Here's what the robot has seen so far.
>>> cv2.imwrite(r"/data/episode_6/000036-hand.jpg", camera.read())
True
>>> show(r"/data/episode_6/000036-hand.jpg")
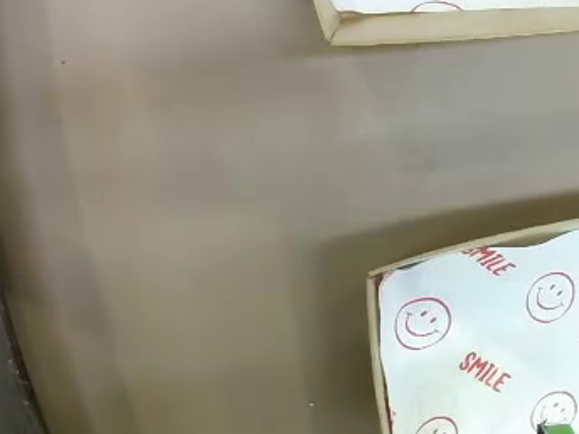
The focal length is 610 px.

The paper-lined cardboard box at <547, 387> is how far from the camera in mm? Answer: 191 mm
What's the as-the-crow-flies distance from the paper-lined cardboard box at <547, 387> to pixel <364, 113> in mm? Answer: 113 mm
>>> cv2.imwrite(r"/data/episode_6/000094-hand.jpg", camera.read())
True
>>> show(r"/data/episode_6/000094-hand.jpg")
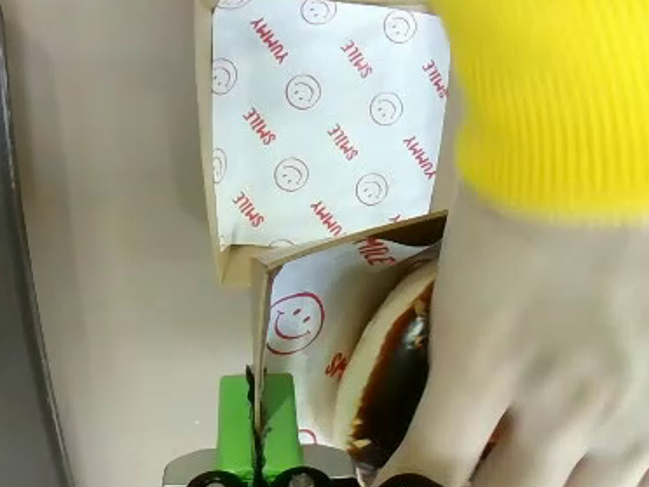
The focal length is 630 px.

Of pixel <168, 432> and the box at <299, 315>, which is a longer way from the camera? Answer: pixel <168, 432>
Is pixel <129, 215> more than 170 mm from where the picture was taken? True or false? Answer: true
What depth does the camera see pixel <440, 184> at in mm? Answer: 344 mm
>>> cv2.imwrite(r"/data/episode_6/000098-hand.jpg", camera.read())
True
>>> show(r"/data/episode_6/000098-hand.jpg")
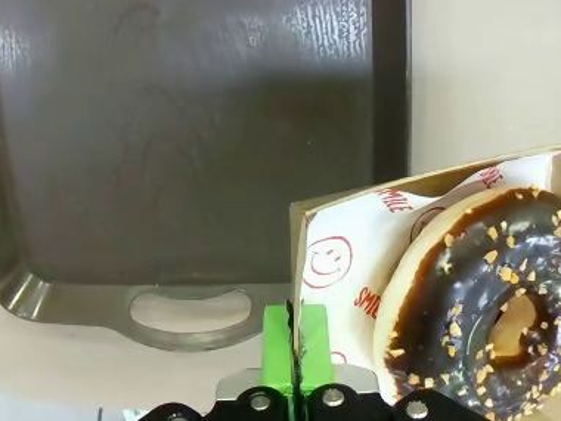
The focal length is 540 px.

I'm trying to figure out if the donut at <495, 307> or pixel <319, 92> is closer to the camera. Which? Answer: the donut at <495, 307>
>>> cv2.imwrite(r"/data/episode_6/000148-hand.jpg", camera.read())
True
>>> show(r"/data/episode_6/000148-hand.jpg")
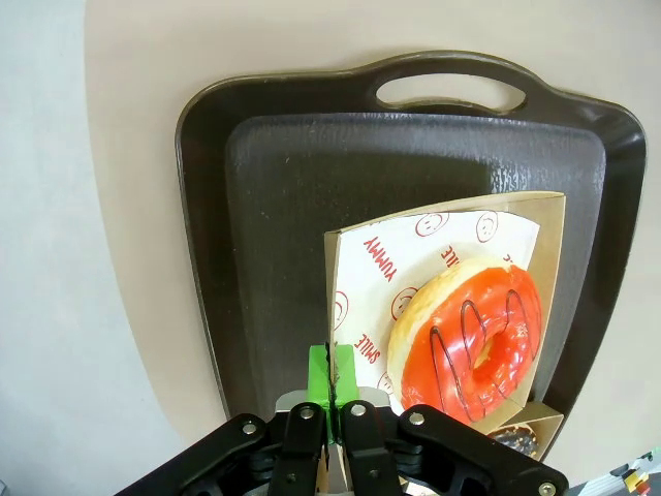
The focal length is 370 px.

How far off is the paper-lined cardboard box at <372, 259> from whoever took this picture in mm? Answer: 140 mm
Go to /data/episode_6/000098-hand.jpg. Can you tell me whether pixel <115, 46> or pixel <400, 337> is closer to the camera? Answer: pixel <400, 337>
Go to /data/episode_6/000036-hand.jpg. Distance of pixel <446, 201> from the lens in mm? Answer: 179 mm
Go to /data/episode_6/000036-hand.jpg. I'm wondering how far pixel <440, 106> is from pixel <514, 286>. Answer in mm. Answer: 62 mm
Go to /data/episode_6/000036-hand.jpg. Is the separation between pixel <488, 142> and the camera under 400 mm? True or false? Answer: true
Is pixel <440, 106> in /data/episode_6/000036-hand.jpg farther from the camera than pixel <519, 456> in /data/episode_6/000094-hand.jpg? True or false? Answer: true
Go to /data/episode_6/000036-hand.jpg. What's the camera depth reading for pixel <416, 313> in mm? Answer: 179 mm
